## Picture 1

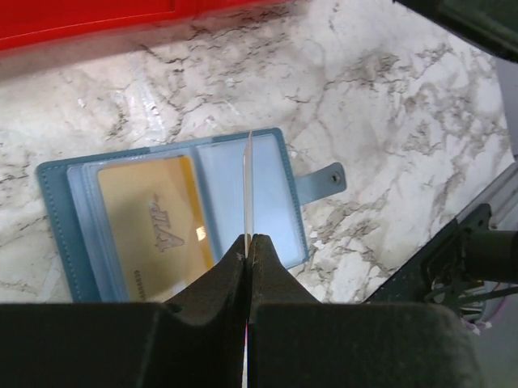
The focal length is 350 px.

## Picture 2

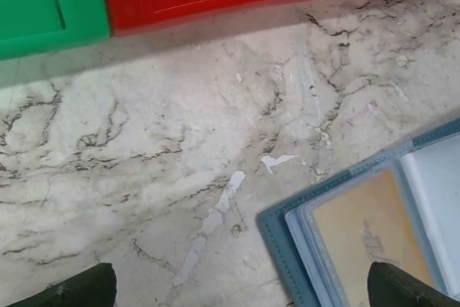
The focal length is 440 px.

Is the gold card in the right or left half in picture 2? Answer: right
